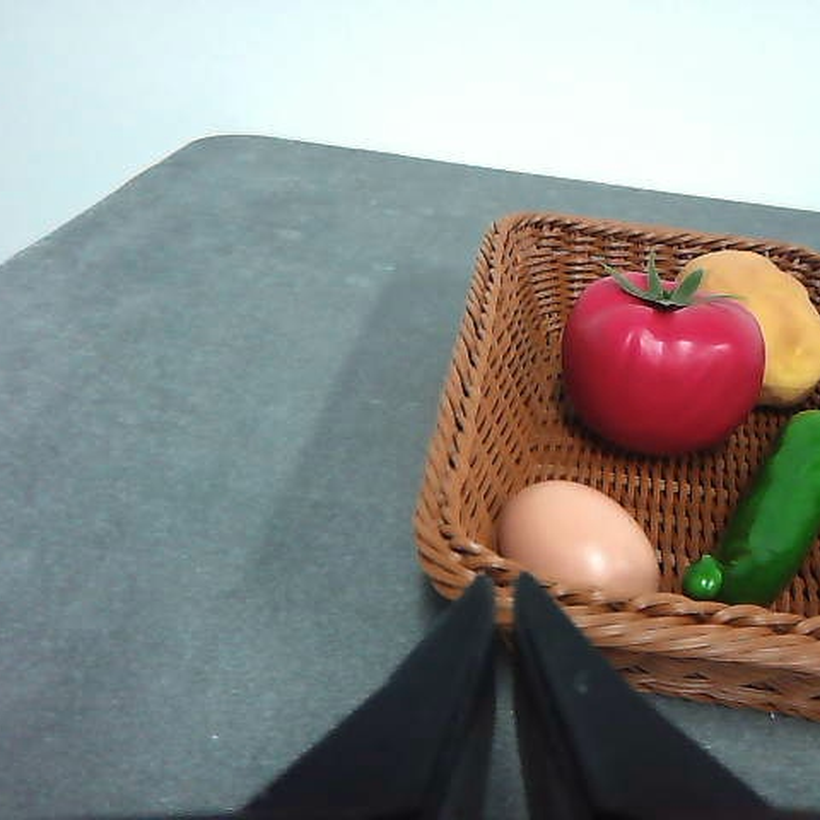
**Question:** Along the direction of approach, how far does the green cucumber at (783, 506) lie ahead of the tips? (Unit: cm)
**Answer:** 14.8 centimeters

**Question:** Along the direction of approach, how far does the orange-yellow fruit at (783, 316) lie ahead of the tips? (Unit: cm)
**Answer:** 24.5 centimeters

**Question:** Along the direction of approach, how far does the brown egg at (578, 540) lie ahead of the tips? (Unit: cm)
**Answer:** 10.7 centimeters

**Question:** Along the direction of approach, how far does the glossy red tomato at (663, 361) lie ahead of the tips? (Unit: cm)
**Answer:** 18.5 centimeters

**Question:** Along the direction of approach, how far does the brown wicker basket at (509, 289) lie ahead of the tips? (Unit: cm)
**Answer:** 26.8 centimeters

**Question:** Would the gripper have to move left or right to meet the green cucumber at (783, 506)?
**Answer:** right

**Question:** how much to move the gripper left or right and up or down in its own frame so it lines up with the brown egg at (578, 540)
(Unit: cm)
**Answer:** 2.2 centimeters to the right and 5.2 centimeters down

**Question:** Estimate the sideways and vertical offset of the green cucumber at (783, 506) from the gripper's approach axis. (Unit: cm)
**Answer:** 10.0 centimeters to the right and 6.1 centimeters down

